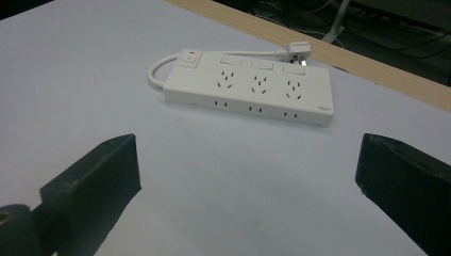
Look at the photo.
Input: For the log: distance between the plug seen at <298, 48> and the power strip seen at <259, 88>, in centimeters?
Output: roughly 9.9cm
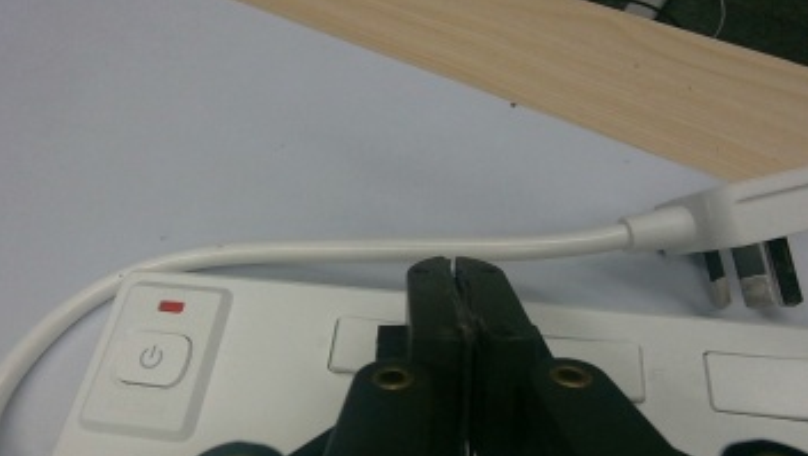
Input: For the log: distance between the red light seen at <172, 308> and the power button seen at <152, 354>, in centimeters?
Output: roughly 1.3cm
